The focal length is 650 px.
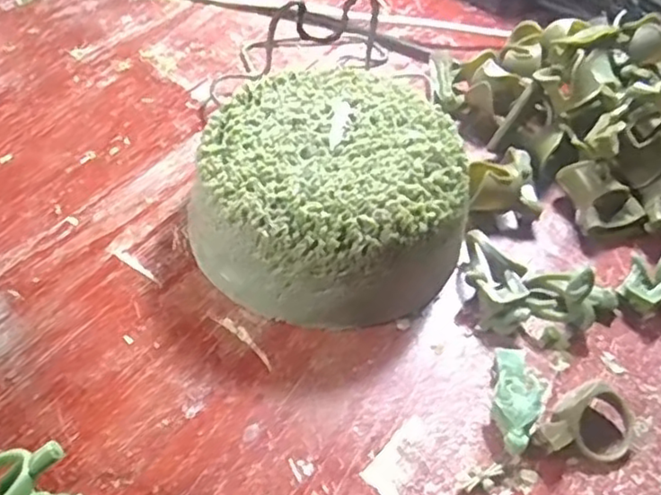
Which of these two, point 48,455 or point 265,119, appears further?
point 265,119

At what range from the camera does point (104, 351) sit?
0.757 ft

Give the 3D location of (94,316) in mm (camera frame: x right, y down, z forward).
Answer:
(-87, 26, 239)

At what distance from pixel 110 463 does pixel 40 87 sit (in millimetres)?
199

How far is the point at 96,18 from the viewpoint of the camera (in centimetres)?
36.0

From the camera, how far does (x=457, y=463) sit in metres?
0.215

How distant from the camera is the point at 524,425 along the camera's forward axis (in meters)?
0.213

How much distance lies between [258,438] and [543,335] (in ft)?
0.375

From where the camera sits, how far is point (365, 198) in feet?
0.736

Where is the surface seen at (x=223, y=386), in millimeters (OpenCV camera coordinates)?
(-37, 48, 226)

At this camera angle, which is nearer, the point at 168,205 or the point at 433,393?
the point at 433,393

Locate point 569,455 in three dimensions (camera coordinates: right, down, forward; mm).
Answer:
(81, 70, 220)

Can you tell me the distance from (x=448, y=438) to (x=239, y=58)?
22.7 cm

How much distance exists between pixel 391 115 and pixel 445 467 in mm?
132

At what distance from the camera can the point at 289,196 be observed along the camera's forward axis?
0.224 meters

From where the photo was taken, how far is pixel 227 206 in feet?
0.743

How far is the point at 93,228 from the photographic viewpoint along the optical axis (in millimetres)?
266

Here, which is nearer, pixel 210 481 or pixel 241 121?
pixel 210 481

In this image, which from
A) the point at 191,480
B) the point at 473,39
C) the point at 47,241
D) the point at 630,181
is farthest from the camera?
the point at 473,39

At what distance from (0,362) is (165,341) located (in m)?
0.056

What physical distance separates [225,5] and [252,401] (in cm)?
24.8

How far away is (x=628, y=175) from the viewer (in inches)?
11.38

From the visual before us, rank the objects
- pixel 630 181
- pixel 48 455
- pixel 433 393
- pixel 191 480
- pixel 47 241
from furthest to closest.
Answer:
pixel 630 181
pixel 47 241
pixel 433 393
pixel 191 480
pixel 48 455
